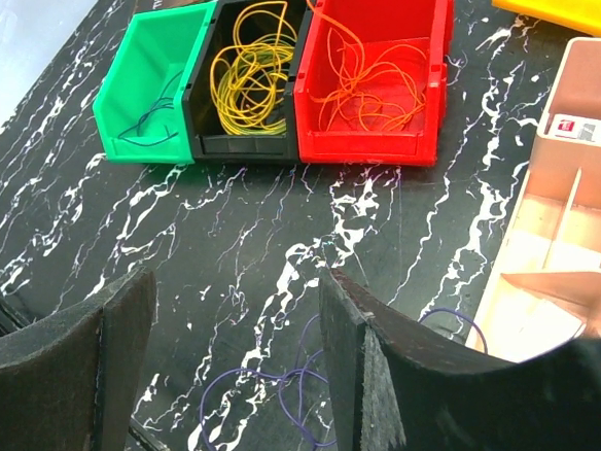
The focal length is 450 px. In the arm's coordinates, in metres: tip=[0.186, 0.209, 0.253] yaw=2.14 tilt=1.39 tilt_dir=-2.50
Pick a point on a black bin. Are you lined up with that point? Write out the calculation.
Black bin: at (204, 88)
Where the gripper would land, going straight down: (369, 385)
Error right in the picture ≈ -0.119 m
Error up in the picture ≈ 0.295 m
Picture right, in the arm's axes = (cos(yaw), sin(yaw)) = (cos(2.14), sin(2.14)) = (-0.539, 0.842)
Picture up, in the arm's axes = (-sin(yaw), cos(yaw)) = (-0.842, -0.539)
Move = error right * picture right + error up * picture up = -0.119 * (-0.539, 0.842) + 0.295 * (-0.842, -0.539) = (-0.184, -0.259) m
New position = tip + move = (0.186, 0.209) + (-0.184, -0.259) = (0.002, -0.050) m
Length of the move = sqrt((-0.184)^2 + (-0.259)^2) = 0.318 m
Lined up (within 0.02 m)? 0.318 >= 0.02, so no
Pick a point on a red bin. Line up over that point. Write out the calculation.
Red bin: at (377, 139)
Where the gripper would land, going straight down: (369, 385)
Error right in the picture ≈ 0.041 m
Error up in the picture ≈ 0.191 m
Picture right, in the arm's axes = (cos(yaw), sin(yaw)) = (cos(2.14), sin(2.14)) = (-0.539, 0.842)
Picture up, in the arm's axes = (-sin(yaw), cos(yaw)) = (-0.842, -0.539)
Move = error right * picture right + error up * picture up = 0.041 * (-0.539, 0.842) + 0.191 * (-0.842, -0.539) = (-0.183, -0.068) m
New position = tip + move = (0.186, 0.209) + (-0.183, -0.068) = (0.003, 0.141) m
Length of the move = sqrt((-0.183)^2 + (-0.068)^2) = 0.195 m
Lined up before moving (within 0.02 m)? 0.195 >= 0.02, so no
